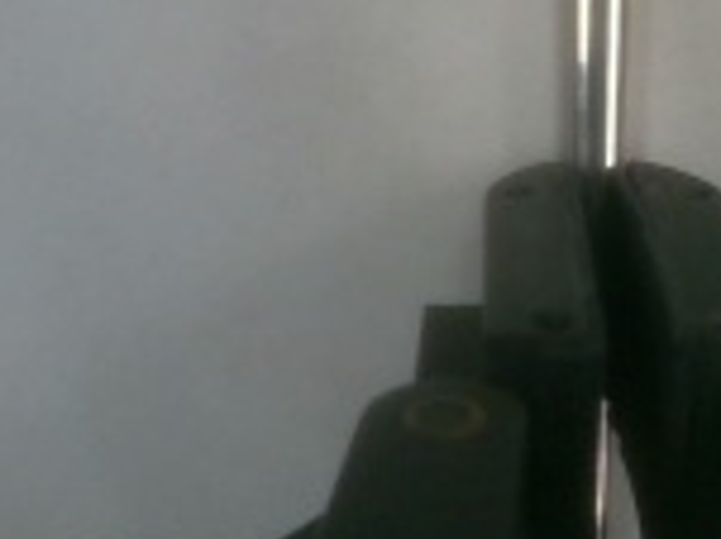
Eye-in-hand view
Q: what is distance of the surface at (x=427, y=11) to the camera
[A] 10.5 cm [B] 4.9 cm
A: [A] 10.5 cm
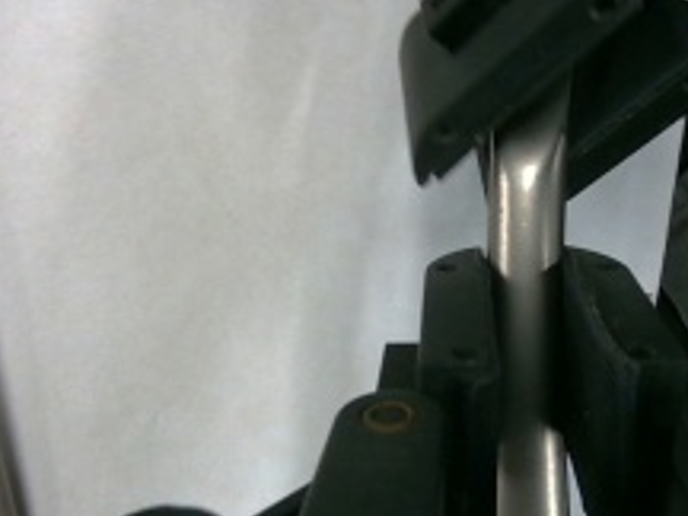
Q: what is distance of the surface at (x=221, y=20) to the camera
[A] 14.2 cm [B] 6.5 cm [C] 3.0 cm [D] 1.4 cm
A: [A] 14.2 cm
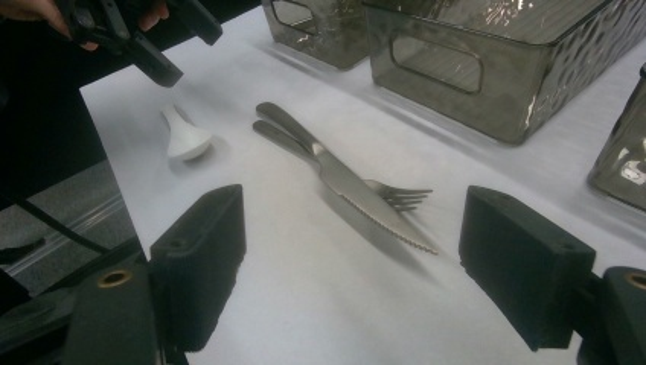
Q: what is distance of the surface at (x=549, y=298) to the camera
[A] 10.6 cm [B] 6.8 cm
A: [B] 6.8 cm
